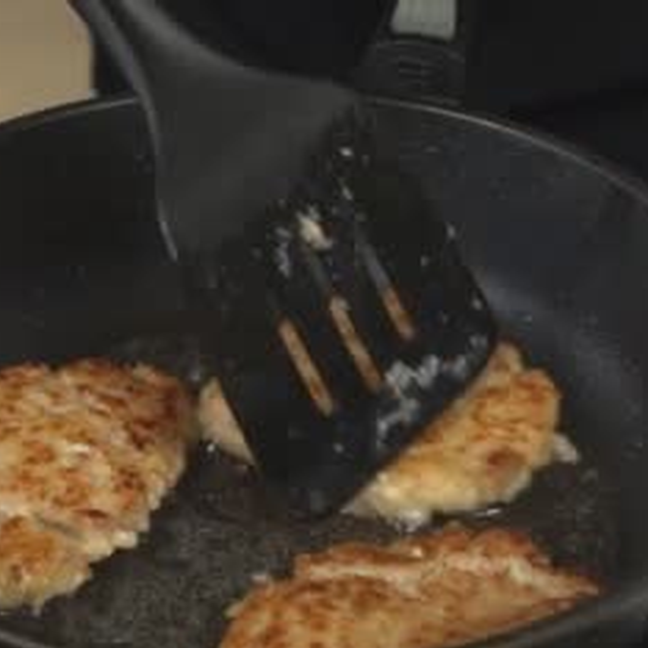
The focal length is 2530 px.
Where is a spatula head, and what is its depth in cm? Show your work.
Location: (342, 319)
Edge pixels: (317, 516), (364, 112)
Apparent size = √((364 − 317)² + (516 − 112)²) = 407 px
Real size ≈ 11.8 cm
Distance from the camera = focal length × real size / apparent size = 2530 × 11.8 / 407 = 73.4 cm
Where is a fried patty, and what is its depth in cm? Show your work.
Location: (397, 599)
Edge pixels: (228, 630), (591, 580)
Apparent size = √((591 − 228)² + (630 − 580)²) = 366 px
Real size ≈ 10.1 cm
Distance from the camera = focal length × real size / apparent size = 2530 × 10.1 / 366 = 69.8 cm
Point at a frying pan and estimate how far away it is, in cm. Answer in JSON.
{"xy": [167, 596], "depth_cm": 72.2}
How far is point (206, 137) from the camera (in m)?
0.720
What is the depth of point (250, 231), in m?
0.727
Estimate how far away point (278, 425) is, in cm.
72.7
